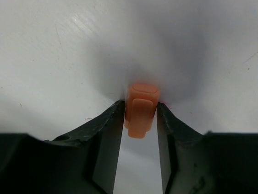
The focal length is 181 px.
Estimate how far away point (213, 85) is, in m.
0.139
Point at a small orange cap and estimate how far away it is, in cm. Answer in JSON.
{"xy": [143, 96], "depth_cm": 13.3}
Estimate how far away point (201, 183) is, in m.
0.037
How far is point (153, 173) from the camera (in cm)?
20.6
